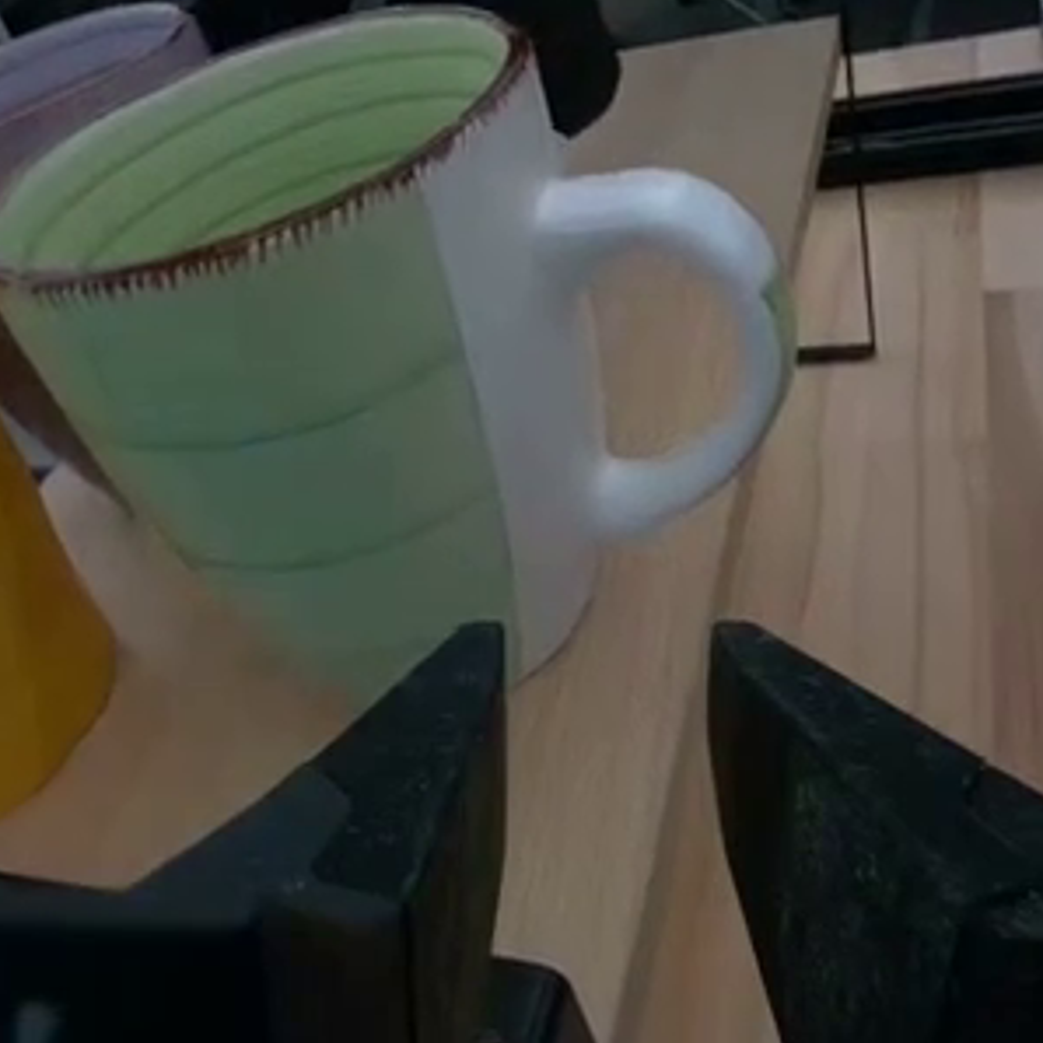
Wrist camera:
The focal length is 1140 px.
Question: Pushed sideways the short way to the frame's border, which border does the green mug hit, right or left?
a: left
b: right
Answer: a

Question: Between the green mug and the white handle, which has the smaller pixel column number, counting from the image's left edge: the green mug or the white handle?
a: the green mug
b: the white handle
Answer: a

